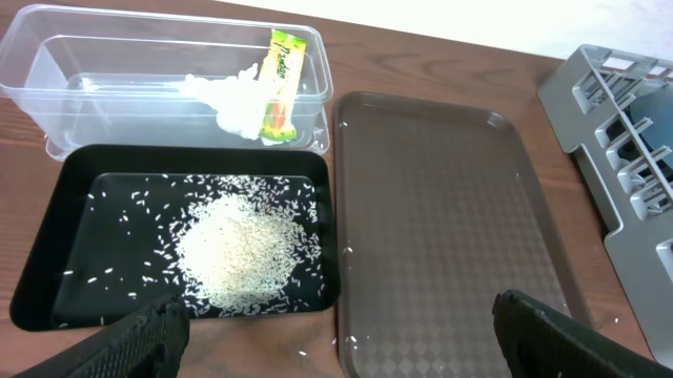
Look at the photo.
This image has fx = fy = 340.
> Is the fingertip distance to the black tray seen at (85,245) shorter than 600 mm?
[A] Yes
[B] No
A
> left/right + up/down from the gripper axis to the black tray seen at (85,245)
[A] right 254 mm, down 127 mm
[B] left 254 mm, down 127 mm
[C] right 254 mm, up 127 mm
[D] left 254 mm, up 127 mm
B
